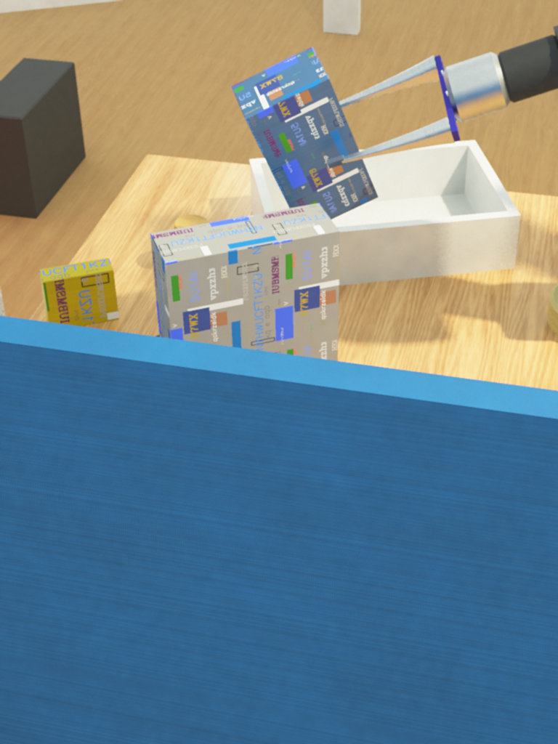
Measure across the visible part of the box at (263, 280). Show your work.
Physical span: about 18.1 cm
Edges: (154, 279), (338, 282)
Span in pixels = sqrt((338 - 154)^2 + (282 - 279)^2) = 184 px
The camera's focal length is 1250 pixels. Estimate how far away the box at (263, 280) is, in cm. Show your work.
Depth = focal length * physical span / span in pixels = 1250 * 18.1 / 184 = 123.0 cm
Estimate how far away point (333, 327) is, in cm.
125.8
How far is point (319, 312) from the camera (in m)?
1.240
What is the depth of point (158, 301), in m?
1.230
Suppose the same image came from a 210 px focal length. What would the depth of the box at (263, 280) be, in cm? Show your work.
Depth = focal length * physical span / span in pixels = 210 * 18.1 / 184 = 20.7 cm
